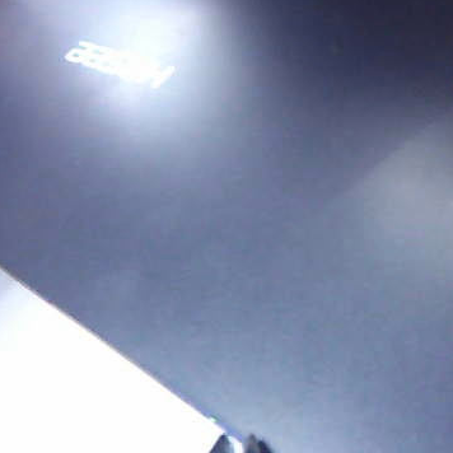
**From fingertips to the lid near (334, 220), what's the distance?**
58 millimeters

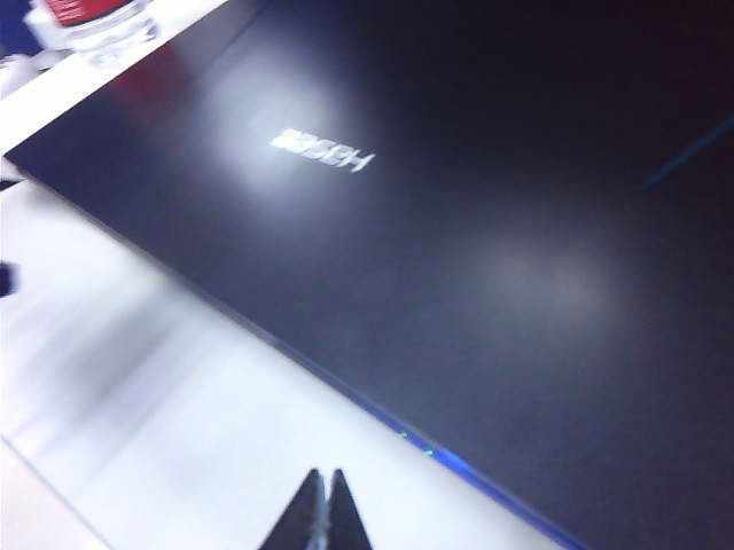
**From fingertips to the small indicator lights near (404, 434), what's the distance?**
47 millimeters

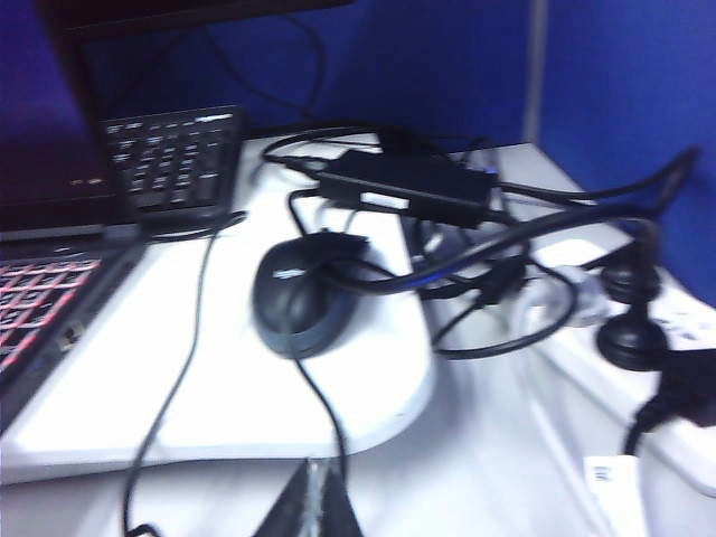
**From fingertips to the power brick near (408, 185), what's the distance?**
299 millimeters

